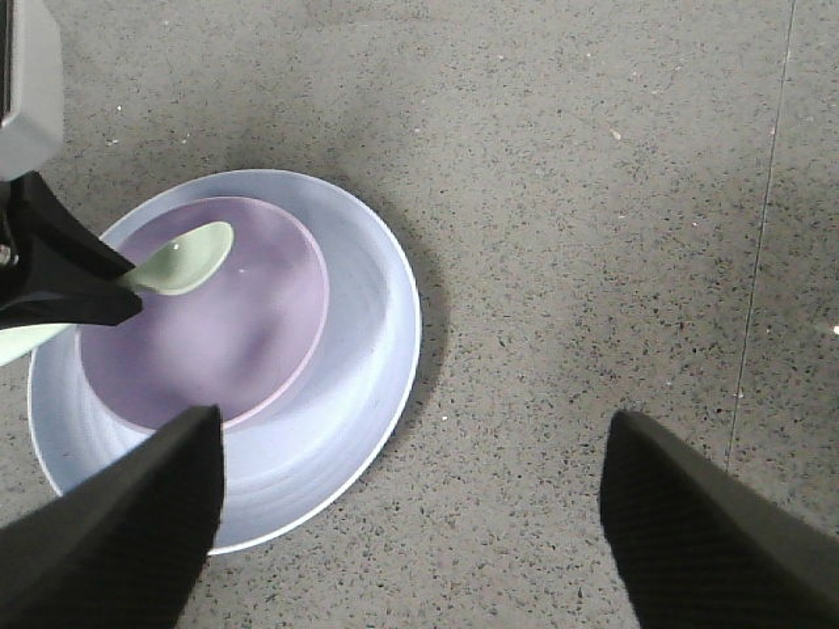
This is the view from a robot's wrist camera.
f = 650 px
<question>If I draw an arrow from the gripper to the spoon near column 188, row 261, does it point left or right? Answer in JSON.</question>
<answer>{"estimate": "left"}</answer>
<question>Gust hitting the plate near column 292, row 459 on its centre-facing side: would it move right or left in the photo? Answer in JSON.</question>
<answer>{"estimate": "left"}</answer>
<question>In a horizontally flipped print of this photo, which half, left or right, should you tell a friend to check for the plate near column 292, row 459? Answer in JSON.</question>
<answer>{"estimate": "right"}</answer>
<question>Pushing the bowl near column 231, row 343 leftward: does that bring it nearer the image centre? Answer in JSON.</question>
<answer>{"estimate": "no"}</answer>
